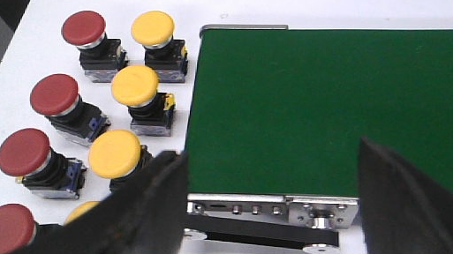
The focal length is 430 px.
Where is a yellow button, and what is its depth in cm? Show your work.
Location: (115, 152)
Endpoints: (88, 154), (139, 154)
Apparent size = 139 - 88 = 51 px
Actual size ~ 3.7 cm
Depth = focal length * actual size / apparent size = 430 * 3.7 / 51 = 31.2 cm
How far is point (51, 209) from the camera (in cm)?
37.8
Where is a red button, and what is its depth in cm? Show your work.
Location: (84, 26)
Endpoints: (62, 28), (104, 28)
Apparent size = 104 - 62 = 42 px
Actual size ~ 3.8 cm
Depth = focal length * actual size / apparent size = 430 * 3.8 / 42 = 38.9 cm
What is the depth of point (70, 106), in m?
0.352
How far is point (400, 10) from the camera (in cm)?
47.6
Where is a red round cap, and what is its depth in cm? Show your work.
Location: (54, 94)
Endpoints: (30, 94), (78, 94)
Apparent size = 78 - 30 = 48 px
Actual size ~ 3.8 cm
Depth = focal length * actual size / apparent size = 430 * 3.8 / 48 = 34.0 cm
